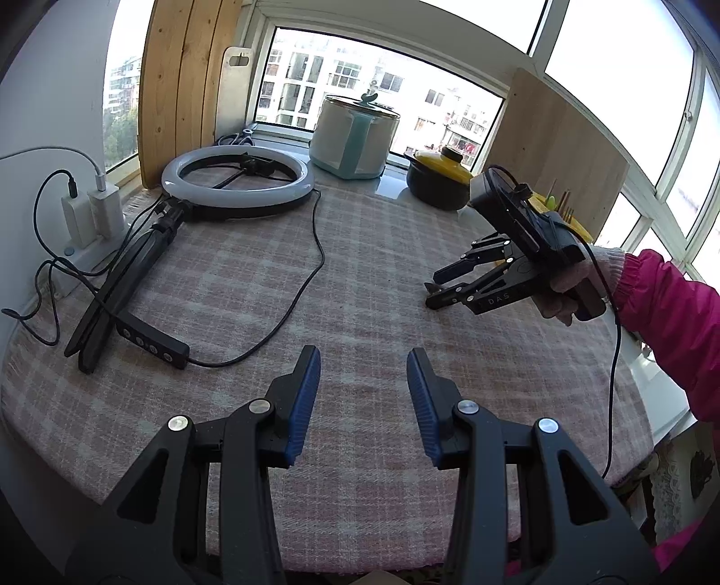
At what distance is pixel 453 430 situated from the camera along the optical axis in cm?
7.2

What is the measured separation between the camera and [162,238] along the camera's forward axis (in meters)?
0.235

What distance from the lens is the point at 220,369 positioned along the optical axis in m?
0.188

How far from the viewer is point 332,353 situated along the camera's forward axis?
0.765 feet

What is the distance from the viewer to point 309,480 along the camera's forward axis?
14.9cm

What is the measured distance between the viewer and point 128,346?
165 mm

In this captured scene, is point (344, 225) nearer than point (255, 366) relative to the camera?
No

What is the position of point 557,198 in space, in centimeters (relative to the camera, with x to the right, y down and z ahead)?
(57.3, -25.1, 63.3)

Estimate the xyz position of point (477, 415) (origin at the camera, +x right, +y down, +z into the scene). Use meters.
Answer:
(0.035, 0.040, 0.073)

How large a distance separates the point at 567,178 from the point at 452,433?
84.9 cm

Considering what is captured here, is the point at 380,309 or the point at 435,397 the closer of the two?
the point at 435,397

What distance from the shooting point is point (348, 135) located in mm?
455

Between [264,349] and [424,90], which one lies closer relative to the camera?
[264,349]

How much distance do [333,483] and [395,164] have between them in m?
0.714

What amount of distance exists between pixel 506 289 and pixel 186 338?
0.283 meters

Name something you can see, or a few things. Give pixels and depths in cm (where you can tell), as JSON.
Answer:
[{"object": "white wall", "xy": [50, 103]}, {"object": "pink checked tablecloth", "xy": [360, 287], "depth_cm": 30.6}]

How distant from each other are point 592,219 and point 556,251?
777 mm

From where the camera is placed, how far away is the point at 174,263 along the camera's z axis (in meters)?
0.246
